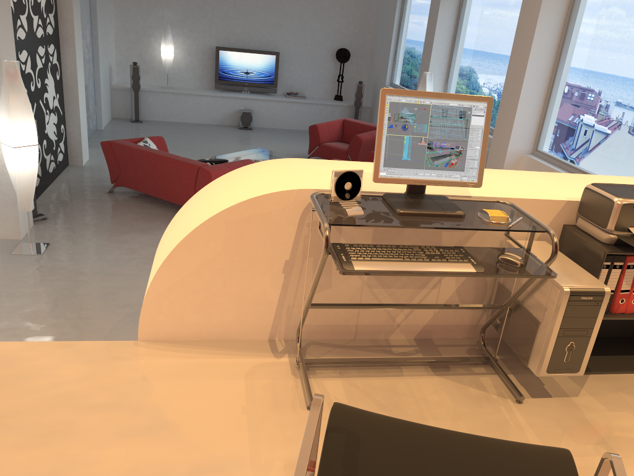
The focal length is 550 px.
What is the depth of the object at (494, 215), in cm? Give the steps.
Endpoints: (478, 216), (509, 217)
Real size ≈ 12.5 cm
Size in the image = √((509 - 478)² + (217 - 216)²) = 31 px
Depth = focal length · real size / size in the image = 550 · 12.5 / 31 = 221.8 cm
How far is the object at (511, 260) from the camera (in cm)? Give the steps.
Endpoints: (498, 255), (525, 263)
Real size ≈ 10.4 cm
Size in the image = √((525 - 498)² + (263 - 255)²) = 28 px
Depth = focal length · real size / size in the image = 550 · 10.4 / 28 = 204.3 cm
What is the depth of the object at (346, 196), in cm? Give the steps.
Endpoints: (348, 170), (348, 216)
Real size ≈ 17.7 cm
Size in the image = 216 - 170 = 46 px
Depth = focal length · real size / size in the image = 550 · 17.7 / 46 = 211.6 cm
